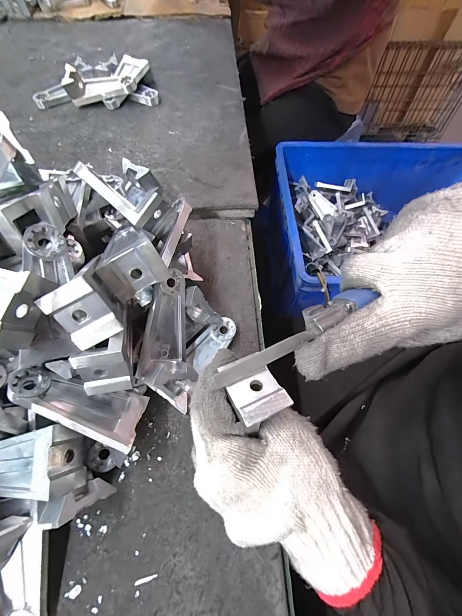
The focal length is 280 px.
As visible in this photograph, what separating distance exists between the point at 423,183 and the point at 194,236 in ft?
2.50

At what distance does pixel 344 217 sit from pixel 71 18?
0.72 m

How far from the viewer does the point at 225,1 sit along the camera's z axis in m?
0.59

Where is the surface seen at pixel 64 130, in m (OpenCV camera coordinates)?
(-0.240, -0.257, 0.402)

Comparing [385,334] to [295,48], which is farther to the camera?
[295,48]

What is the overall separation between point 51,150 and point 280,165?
1.521ft

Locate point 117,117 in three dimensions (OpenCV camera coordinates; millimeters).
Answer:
(-169, -285, 417)

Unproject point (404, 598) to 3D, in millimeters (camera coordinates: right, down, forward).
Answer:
(98, 164, 157)

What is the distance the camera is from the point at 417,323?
0.17m

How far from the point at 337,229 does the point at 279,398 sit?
0.69 meters

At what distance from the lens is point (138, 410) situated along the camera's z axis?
219 millimetres

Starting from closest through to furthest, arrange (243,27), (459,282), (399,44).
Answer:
(459,282) → (243,27) → (399,44)

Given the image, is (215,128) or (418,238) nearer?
(418,238)

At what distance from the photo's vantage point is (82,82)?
0.41 metres

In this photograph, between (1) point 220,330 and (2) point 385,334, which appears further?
(1) point 220,330

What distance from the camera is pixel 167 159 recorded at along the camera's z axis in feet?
1.24

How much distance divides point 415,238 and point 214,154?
300 millimetres

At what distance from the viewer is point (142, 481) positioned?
0.747 feet

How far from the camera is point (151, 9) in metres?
0.59

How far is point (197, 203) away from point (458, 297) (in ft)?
0.90

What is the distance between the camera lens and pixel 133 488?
225 mm

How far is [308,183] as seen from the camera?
76.6cm

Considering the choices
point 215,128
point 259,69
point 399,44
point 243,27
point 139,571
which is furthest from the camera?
point 399,44
